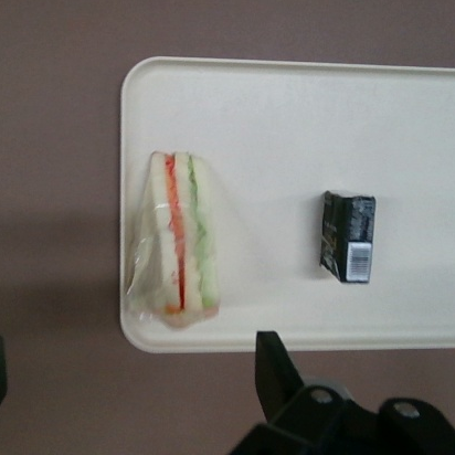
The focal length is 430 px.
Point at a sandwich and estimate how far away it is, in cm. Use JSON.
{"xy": [179, 239], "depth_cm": 37.4}
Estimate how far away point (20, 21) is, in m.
0.370
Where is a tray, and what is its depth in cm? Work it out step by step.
Location: (408, 114)
Endpoints: (324, 350), (326, 64)
Span in the image = √((326 - 324)² + (350 - 64)²) = 286 px
Real span ≈ 26.6 cm
Depth = focal length × real span / span in the image = 430 × 26.6 / 286 = 40.0 cm
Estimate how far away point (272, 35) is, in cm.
38.3
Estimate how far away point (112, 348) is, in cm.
39.5
